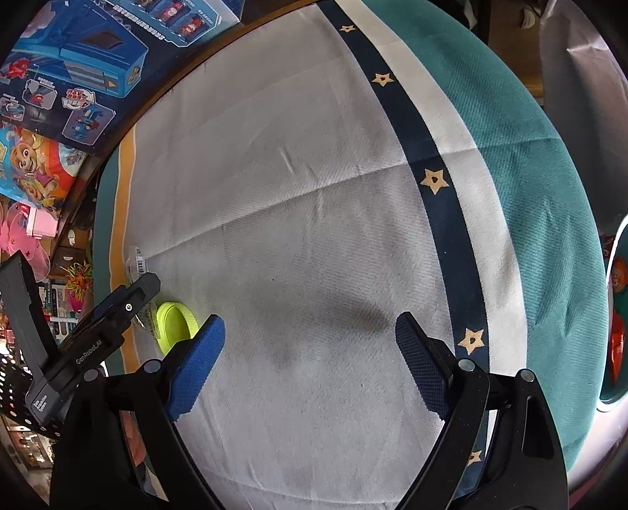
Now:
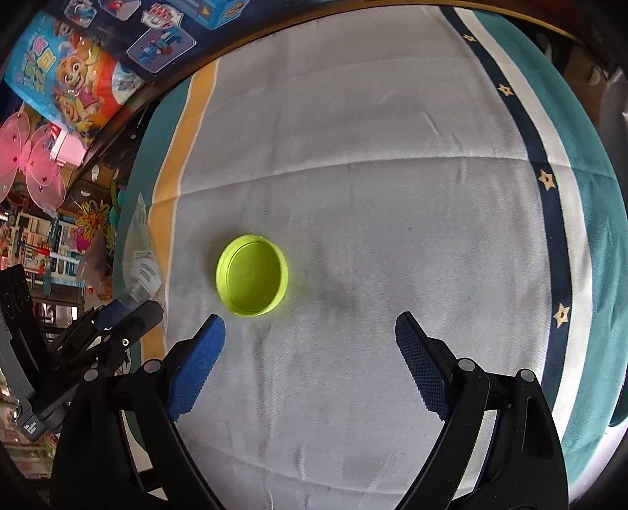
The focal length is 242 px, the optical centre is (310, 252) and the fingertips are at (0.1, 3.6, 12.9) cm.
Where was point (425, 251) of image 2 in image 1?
[289, 300]
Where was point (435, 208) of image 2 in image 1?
[295, 255]
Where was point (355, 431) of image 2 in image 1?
[278, 448]
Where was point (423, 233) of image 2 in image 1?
[285, 282]
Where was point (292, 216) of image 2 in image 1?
[192, 280]
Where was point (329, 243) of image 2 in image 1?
[219, 301]
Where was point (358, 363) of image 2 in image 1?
[260, 396]
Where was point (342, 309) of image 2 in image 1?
[238, 355]
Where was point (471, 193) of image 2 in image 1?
[329, 229]
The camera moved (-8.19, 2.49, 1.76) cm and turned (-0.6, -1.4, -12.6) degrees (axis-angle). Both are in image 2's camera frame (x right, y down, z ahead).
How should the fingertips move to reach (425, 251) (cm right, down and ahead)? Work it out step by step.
Match in image 1: (289, 300)
Lens distortion: small
Corrected for the turn = (289, 300) rotated by (0.6, 1.4, 12.6) degrees = (285, 292)
Disparity in x = 285 - 425 = -140 px
Pixels from centre = 285 - 310 = -25 px
Depth = (focal length * move right - pixels from centre * move ahead) / disparity = (242 * (-8.19) - (-25) * 1.76) / (-140) = (-1981.98 - (-44)) / (-140) = -1937.98 / (-140) = 13.8 cm
Right of the camera: about 7.1 cm
Down from the camera: about -0.1 cm
Offset = (right, down, depth) - fingertips = (7.1, -0.1, 13.8) - (0.1, 3.6, 12.9) = (7.0, -3.7, 0.9) cm
If I closed now, would that point be between the fingertips? no
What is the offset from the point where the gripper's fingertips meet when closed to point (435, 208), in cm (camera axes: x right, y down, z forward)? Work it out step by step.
Match in image 1: (295, 255)
Lens distortion: too large to triangulate
Estimated depth: about 13.1 cm
Right of the camera: about 7.6 cm
Down from the camera: about -2.7 cm
Offset = (right, down, depth) - fingertips = (7.6, -2.7, 13.1) - (0.1, 3.6, 12.9) = (7.5, -6.3, 0.2) cm
If I closed now, would that point be between the fingertips? no
